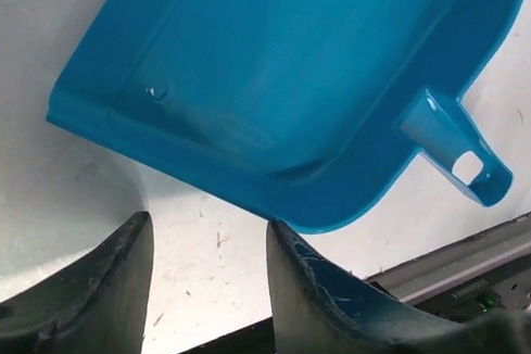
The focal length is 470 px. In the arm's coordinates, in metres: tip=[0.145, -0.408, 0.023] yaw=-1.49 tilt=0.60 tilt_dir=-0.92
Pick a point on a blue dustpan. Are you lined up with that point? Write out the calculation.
Blue dustpan: at (295, 33)
Going straight down, the gripper lands at: (187, 209)
Error right in the image ≈ 0.039 m
Error up in the image ≈ 0.055 m
Image right, in the arm's axes = (cos(yaw), sin(yaw)) = (cos(-1.49), sin(-1.49)) = (0.081, -0.997)
Image up, in the arm's axes = (-sin(yaw), cos(yaw)) = (0.997, 0.081)
Move = error right · image right + error up · image up = 0.039 · (0.081, -0.997) + 0.055 · (0.997, 0.081) = (0.058, -0.034) m
New position = tip + move = (0.145, -0.408) + (0.058, -0.034) = (0.203, -0.442) m
Length of the move = √(0.058² + (-0.034)²) = 0.067 m
Lined up (within 0.02 m)? 0.067 ≥ 0.02, so no
